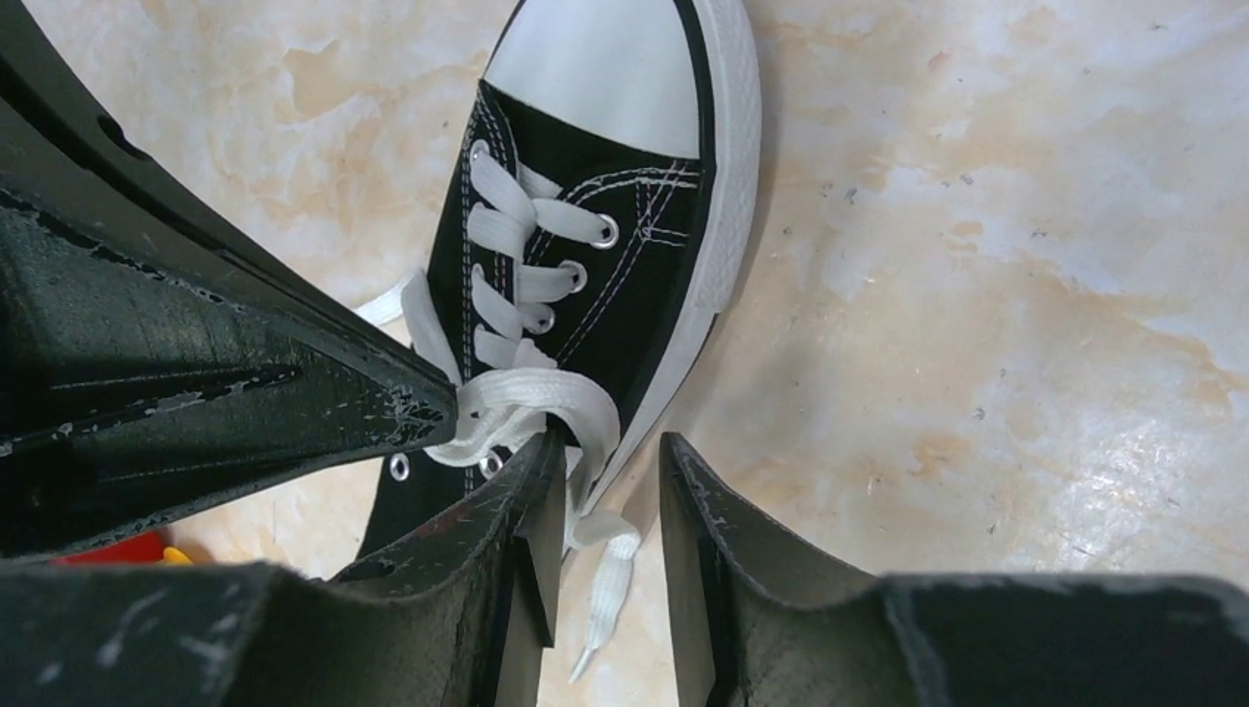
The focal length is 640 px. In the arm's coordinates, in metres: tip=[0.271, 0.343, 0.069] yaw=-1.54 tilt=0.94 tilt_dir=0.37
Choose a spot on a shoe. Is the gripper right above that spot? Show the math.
Shoe: pixel (566, 301)
Going straight down, the gripper lands at: (611, 444)
Offset right in the picture ≈ -0.025 m
Offset up in the picture ≈ 0.037 m
Picture right, in the arm's axes = (cos(yaw), sin(yaw)) = (cos(-1.54), sin(-1.54)) = (0.031, -1.000)
Picture up, in the arm's axes = (-sin(yaw), cos(yaw)) = (1.000, 0.031)
Move = offset right × picture right + offset up × picture up = -0.025 × (0.031, -1.000) + 0.037 × (1.000, 0.031) = (0.036, 0.026) m
Goal = tip + move = (0.271, 0.343) + (0.036, 0.026) = (0.307, 0.369) m
Distance to move = √(0.036² + 0.026²) = 0.044 m
Lined up (within 0.02 m)? 0.044 ≥ 0.02, so no
